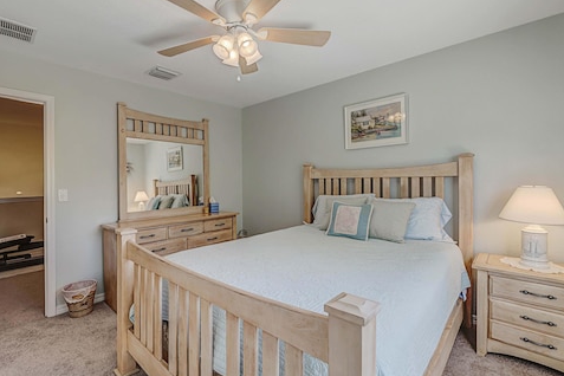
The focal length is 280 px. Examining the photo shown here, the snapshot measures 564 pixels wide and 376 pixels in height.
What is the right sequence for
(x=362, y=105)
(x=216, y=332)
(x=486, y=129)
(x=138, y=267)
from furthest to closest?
1. (x=362, y=105)
2. (x=486, y=129)
3. (x=138, y=267)
4. (x=216, y=332)

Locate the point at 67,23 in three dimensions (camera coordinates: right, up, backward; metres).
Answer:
(-1.62, 1.24, -1.96)

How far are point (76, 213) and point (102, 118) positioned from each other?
41.9 inches

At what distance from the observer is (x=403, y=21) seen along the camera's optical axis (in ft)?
7.19

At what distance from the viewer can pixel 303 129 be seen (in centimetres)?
373

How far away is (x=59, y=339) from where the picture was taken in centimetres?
218

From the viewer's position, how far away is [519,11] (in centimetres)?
213

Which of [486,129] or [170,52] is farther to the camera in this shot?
[486,129]

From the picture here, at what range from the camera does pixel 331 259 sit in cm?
191

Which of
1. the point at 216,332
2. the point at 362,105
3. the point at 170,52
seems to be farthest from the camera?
the point at 362,105

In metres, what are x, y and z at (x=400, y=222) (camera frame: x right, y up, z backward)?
(0.99, -0.29, -2.47)

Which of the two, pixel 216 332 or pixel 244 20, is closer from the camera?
pixel 216 332

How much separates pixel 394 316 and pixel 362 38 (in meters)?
2.20

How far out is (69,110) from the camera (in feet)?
8.84

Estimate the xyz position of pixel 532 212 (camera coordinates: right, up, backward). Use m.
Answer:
(1.68, -0.16, -2.03)

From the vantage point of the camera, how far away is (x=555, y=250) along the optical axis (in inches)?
89.5

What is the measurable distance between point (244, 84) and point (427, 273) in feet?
9.27

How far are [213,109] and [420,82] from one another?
8.89ft

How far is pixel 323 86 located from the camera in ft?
11.6

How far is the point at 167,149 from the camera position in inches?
138

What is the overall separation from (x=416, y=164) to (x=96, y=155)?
337 cm

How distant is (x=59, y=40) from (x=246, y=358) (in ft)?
9.26

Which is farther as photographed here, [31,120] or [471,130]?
[31,120]
